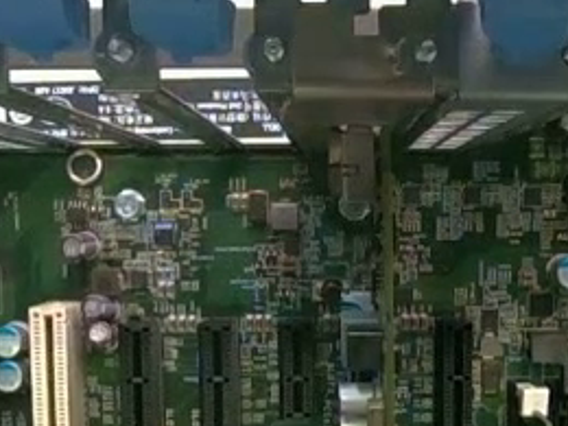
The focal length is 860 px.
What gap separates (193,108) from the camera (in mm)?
150

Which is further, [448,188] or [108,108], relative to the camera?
[448,188]

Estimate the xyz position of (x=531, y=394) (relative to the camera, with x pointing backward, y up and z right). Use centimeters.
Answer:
(-20.4, -4.4, 6.1)

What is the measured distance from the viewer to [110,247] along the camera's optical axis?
0.23m

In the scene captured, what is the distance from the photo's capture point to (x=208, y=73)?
121mm

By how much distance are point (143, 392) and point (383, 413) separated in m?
0.08

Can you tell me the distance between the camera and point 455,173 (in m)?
0.22

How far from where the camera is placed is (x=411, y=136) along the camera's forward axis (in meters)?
0.17

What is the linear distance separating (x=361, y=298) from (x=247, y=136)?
4.8 cm

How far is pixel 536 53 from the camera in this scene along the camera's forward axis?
0.11 metres

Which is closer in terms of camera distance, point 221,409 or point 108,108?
point 108,108

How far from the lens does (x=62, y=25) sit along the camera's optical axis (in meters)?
0.11

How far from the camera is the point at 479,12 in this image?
0.353 feet

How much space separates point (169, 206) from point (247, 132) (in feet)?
0.11

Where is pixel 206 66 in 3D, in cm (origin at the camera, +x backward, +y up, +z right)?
(-11.9, 1.9, -1.0)

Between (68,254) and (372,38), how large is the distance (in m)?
0.13

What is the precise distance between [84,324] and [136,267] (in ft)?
0.07

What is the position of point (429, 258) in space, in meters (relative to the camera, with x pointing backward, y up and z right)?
(-0.225, -0.012, 0.038)

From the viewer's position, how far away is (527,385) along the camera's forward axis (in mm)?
219
